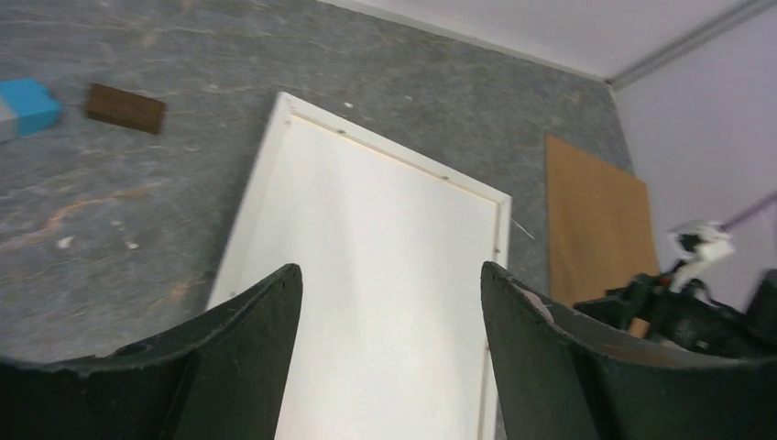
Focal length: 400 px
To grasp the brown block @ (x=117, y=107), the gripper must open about 3 centimeters.
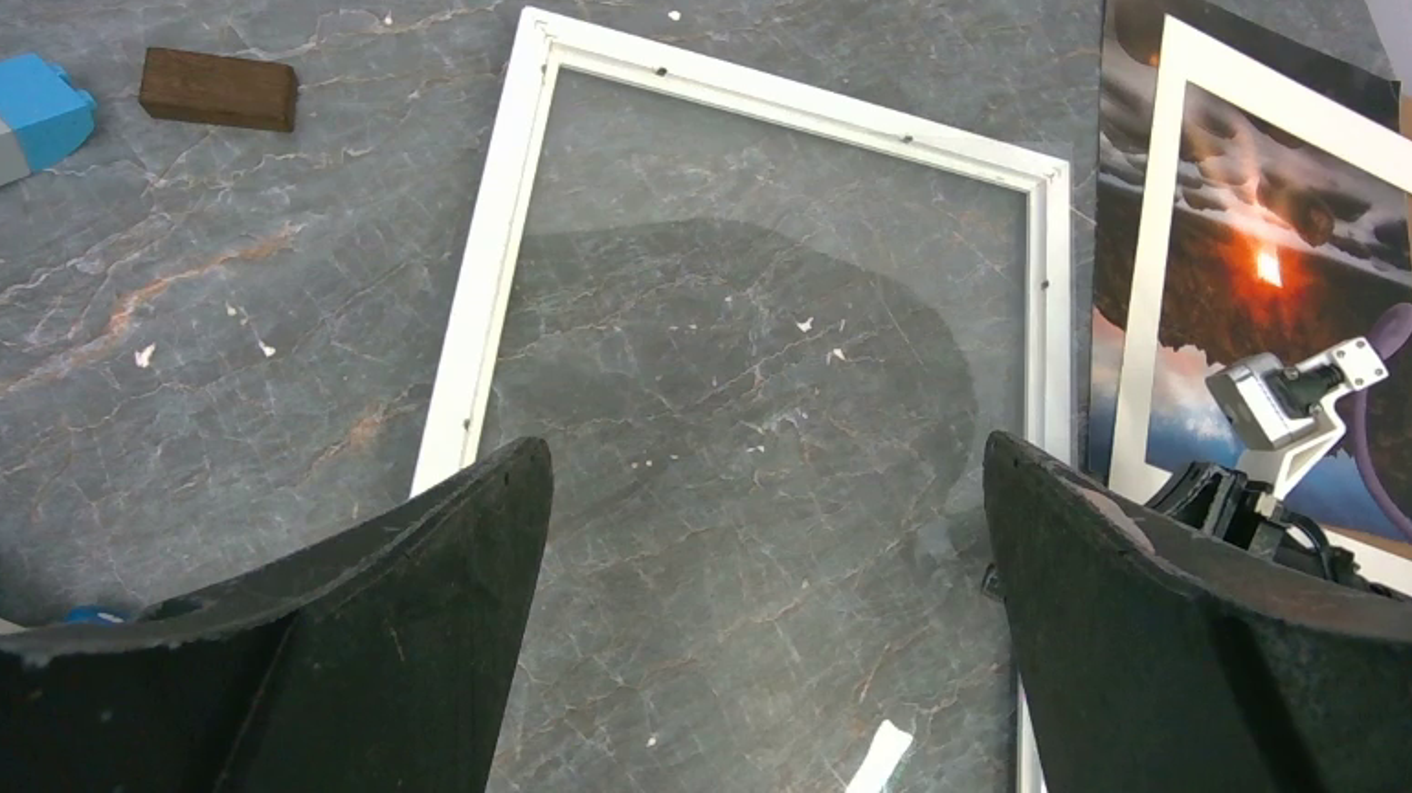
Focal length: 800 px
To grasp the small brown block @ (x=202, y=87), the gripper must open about 3 centimeters.
